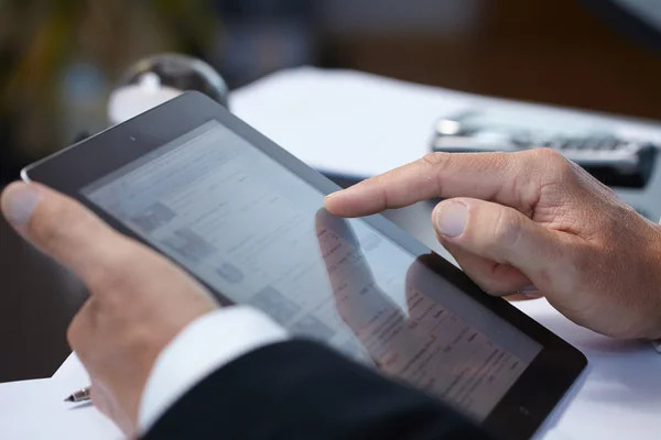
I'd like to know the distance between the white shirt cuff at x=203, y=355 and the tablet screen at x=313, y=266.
roughly 91 mm
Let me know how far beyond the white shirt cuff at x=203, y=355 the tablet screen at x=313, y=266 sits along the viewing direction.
roughly 80 mm
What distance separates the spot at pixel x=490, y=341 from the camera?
roughly 486 mm
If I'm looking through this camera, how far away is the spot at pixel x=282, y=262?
roughly 466 mm
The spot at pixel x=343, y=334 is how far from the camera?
roughly 452 mm
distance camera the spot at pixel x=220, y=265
roughly 450 mm
